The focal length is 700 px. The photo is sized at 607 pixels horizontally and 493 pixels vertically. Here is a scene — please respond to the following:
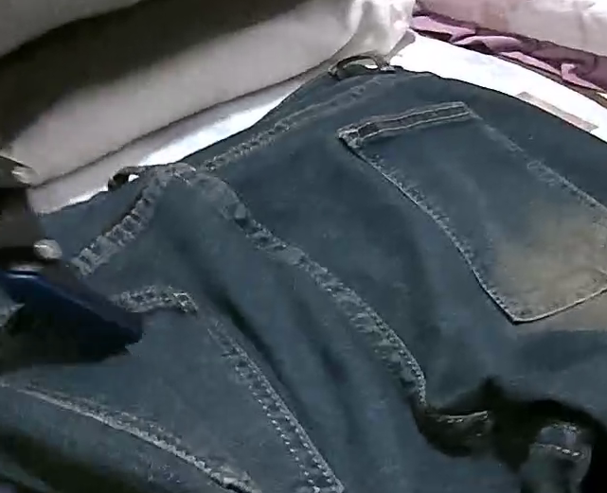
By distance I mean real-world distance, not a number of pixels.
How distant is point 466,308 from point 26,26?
0.872 feet

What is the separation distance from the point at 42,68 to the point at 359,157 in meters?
0.185

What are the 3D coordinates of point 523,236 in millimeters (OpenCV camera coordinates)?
(113, -8, 354)

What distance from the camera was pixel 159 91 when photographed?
0.428 m

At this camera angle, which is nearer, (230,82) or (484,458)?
(484,458)

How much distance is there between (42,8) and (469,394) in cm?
28.8

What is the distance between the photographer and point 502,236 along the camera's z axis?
34.9cm

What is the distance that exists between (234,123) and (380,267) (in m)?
0.199

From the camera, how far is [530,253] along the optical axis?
34.5 centimetres

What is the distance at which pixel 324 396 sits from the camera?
25.7cm

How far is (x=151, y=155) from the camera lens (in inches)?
17.14

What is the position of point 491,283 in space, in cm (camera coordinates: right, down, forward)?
(8.7, 1.5, 31.9)

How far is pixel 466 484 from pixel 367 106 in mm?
223

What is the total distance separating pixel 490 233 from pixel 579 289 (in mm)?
52

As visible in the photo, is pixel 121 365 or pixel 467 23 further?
pixel 467 23

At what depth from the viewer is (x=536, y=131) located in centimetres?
41.7

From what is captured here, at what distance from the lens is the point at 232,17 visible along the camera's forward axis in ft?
1.477

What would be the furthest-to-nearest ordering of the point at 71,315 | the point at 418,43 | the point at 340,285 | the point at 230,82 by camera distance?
the point at 418,43, the point at 230,82, the point at 340,285, the point at 71,315

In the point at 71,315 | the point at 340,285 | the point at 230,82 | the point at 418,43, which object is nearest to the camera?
the point at 71,315

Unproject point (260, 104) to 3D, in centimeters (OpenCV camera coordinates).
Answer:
(-2.9, -10.0, 48.9)

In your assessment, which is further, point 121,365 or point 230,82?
point 230,82

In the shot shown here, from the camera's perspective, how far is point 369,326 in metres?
0.286

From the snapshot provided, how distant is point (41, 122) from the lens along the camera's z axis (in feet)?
1.248
